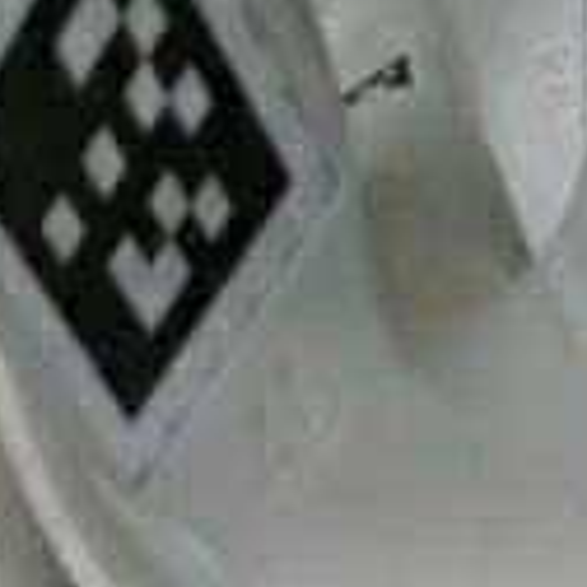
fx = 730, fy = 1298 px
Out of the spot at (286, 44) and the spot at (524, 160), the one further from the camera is the spot at (524, 160).
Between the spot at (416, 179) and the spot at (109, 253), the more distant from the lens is the spot at (416, 179).
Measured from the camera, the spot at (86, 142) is 6.4 centimeters away.
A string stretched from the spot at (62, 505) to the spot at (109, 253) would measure 13.8 centimeters.
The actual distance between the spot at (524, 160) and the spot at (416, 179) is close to 9.1 centimeters.
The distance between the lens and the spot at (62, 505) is 19.4 centimeters.
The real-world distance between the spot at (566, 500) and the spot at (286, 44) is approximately 3.8 centimeters.
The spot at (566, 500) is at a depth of 7.2 centimeters.
